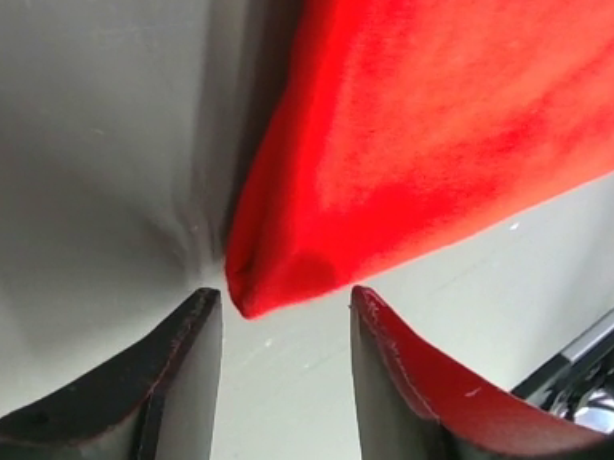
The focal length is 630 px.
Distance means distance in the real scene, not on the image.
What is the direct line distance between the point at (579, 356) and the point at (563, 117)? 35.7 cm.
If I'm looking through this camera, how far away is the point at (563, 117)? 20.3 cm.
Next: the point at (58, 29) or the point at (200, 280), which is closer to the camera? The point at (58, 29).
which is nearer, the point at (288, 395) or the point at (373, 16) The point at (373, 16).
Determine whether the point at (224, 56) or the point at (579, 356) is closer to the camera. The point at (224, 56).
Report the point-to-point distance between the point at (288, 395) and the point at (224, 56). 13.7 cm.
The point at (373, 16) is how far from the point at (58, 29)? 5.6 cm.
